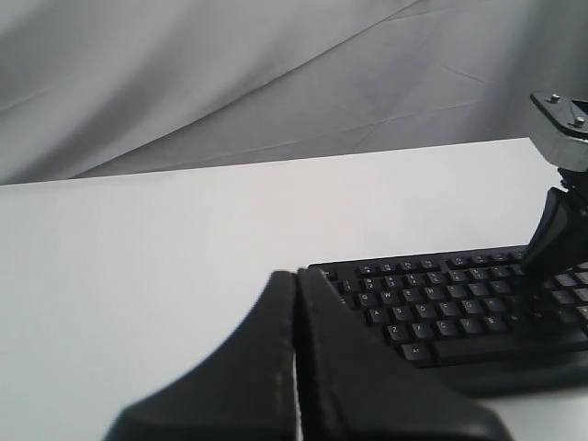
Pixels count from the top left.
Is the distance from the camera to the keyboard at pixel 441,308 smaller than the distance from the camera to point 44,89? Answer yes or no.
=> yes
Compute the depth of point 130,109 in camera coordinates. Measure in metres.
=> About 0.866 m from the camera.
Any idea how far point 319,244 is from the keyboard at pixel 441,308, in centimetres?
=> They're about 15.8 cm apart.
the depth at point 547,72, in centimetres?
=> Its depth is about 101.2 cm.
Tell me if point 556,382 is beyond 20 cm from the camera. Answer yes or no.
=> yes
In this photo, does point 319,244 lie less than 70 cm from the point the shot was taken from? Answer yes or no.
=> yes
